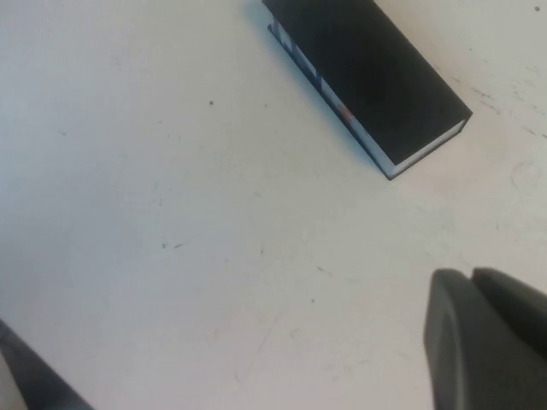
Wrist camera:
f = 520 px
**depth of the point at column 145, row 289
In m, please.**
The point at column 145, row 289 sits about 0.421 metres away.

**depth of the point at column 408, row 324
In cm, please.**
I'd say 38.2 centimetres.

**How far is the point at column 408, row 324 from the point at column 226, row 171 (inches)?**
I'd say 7.5 inches.

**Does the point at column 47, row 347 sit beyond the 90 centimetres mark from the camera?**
No

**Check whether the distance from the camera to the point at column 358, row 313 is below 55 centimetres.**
Yes

